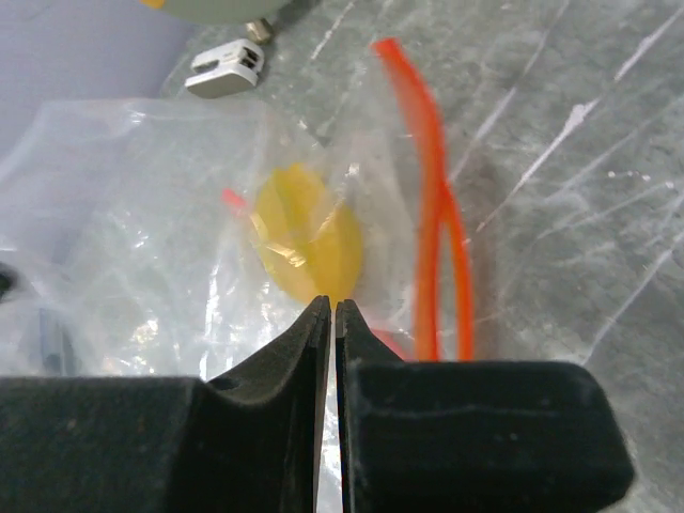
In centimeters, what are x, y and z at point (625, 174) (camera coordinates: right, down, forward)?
(12.1, -3.4, 18.2)

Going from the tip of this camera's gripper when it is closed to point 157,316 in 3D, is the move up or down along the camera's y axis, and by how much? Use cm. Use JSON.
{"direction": "down", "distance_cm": 4.6}

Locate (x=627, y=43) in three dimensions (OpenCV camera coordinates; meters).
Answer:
(0.130, -0.098, 0.194)

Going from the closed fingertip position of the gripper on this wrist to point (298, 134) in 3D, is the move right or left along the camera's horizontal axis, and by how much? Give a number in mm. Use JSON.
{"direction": "left", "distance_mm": 38}

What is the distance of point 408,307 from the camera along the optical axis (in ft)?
0.778

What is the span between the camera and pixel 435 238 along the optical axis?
9.29 inches

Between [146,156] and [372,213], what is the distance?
0.386 m

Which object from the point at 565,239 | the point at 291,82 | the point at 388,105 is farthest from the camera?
the point at 291,82

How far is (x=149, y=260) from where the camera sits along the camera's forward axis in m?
0.452

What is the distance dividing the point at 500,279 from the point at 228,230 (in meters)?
0.253

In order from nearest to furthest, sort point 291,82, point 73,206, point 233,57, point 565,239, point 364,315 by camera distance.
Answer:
1. point 565,239
2. point 364,315
3. point 291,82
4. point 233,57
5. point 73,206

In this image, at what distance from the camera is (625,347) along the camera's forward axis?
0.549ft

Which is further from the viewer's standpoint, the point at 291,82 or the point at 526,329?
the point at 291,82

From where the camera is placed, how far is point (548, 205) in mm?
200

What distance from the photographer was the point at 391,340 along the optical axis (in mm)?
239

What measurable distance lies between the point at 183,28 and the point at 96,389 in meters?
0.655

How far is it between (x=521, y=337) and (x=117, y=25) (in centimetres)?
60.5

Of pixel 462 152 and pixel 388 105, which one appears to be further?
pixel 388 105

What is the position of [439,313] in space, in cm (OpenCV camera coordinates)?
(4.8, 3.2, 22.4)

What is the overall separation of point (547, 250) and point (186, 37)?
1.895 ft

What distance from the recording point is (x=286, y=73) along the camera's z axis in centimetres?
37.6

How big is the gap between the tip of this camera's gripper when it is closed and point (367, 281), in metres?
0.112

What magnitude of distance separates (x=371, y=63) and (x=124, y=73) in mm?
430

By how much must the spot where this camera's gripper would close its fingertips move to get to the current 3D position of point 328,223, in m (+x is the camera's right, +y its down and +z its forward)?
(-0.010, -0.034, 0.100)

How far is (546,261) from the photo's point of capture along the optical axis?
0.195 metres

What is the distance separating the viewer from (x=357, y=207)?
280 mm

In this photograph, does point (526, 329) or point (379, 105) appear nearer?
point (526, 329)
